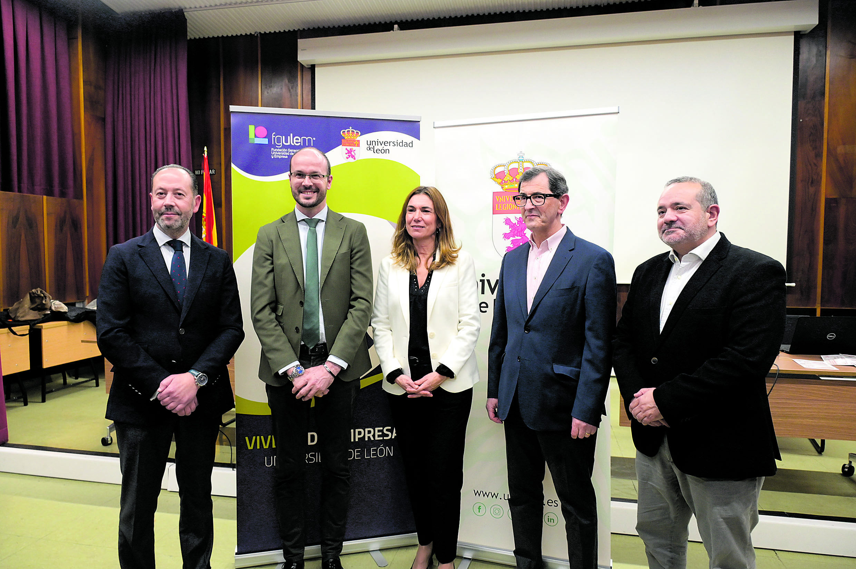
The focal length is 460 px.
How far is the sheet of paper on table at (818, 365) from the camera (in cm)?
283.8
